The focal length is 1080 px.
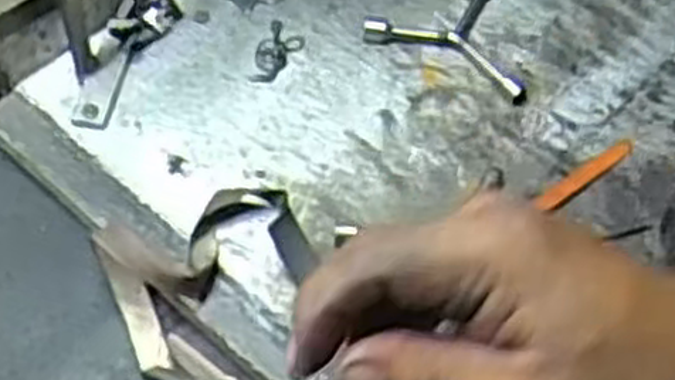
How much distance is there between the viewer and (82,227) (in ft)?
2.559

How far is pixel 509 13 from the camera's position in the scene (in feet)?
2.941

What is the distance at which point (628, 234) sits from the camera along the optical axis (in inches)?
30.40

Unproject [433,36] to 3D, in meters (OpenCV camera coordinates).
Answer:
(0.078, -0.126, 0.877)

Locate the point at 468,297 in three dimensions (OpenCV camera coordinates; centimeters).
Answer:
(4.0, 3.3, 32.8)

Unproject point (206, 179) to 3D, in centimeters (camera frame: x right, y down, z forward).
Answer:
(-9.5, -0.8, 79.1)

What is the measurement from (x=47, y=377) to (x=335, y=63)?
327 mm

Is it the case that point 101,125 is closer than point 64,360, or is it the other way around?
point 64,360

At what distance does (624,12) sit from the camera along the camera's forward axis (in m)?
0.902

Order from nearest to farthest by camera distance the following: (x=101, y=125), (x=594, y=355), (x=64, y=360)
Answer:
(x=594, y=355) → (x=64, y=360) → (x=101, y=125)

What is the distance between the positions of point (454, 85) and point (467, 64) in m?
0.026

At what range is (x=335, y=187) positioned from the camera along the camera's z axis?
0.790 m

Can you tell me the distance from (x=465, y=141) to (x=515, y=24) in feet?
0.441

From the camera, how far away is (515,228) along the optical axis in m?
0.329

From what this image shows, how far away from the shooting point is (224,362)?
0.735 m

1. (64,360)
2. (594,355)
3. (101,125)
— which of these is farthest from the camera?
(101,125)

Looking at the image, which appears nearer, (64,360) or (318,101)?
(64,360)

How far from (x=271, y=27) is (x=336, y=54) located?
5.7 cm

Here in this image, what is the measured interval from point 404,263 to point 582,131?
53.4 cm

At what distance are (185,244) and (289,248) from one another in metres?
0.076

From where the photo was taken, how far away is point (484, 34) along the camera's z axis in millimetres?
876

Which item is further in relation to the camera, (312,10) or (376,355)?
(312,10)

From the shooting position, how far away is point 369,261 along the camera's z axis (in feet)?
1.066
